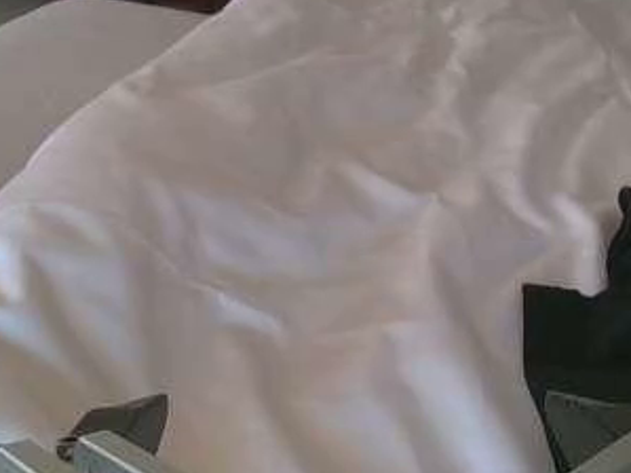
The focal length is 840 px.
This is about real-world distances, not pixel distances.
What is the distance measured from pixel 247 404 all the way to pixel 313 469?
1.94 inches

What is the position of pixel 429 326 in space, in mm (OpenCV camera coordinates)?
(60, 47, 441)

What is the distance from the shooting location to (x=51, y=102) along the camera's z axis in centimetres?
114.6

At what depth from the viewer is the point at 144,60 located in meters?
1.376

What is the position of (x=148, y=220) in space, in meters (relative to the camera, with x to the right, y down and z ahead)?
(-0.089, -0.009, 0.446)

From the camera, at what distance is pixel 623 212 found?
1.793 ft

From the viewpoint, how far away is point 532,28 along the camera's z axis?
1115mm

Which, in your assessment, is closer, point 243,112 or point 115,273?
point 115,273

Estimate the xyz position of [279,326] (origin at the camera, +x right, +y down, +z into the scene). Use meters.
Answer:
(-0.019, 0.047, 0.442)

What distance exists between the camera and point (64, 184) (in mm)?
450

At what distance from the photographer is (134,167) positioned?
0.478 m

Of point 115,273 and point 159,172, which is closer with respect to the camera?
point 115,273

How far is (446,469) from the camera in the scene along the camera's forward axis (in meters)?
0.360

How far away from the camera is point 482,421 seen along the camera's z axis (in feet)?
1.267

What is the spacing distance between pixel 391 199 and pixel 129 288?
234mm

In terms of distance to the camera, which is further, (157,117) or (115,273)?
(157,117)

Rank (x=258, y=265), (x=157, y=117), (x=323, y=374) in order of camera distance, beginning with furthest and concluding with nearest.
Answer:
(x=157, y=117)
(x=258, y=265)
(x=323, y=374)

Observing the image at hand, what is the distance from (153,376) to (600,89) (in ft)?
2.230

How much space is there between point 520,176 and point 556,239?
99 millimetres

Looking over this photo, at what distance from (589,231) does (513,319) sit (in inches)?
5.31

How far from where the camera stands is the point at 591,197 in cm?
62.6

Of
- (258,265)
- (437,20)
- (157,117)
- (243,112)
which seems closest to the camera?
(258,265)

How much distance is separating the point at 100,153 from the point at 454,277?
22.1 centimetres
